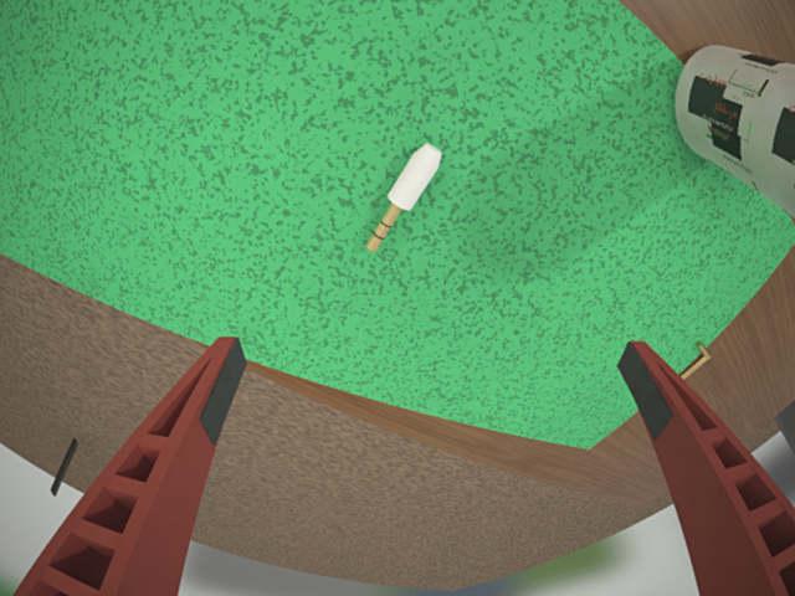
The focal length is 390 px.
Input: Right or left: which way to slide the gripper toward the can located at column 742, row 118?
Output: I'd say right.
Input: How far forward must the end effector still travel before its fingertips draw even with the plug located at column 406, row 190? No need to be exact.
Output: 4 in in the pointing direction.
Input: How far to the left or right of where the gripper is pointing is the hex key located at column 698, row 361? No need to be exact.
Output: Maybe 10 in to the right.
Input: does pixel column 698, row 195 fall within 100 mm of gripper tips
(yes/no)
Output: no
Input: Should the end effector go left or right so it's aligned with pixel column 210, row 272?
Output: Left for pixel column 210, row 272.
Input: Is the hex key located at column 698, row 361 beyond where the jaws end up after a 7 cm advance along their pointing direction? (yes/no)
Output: yes
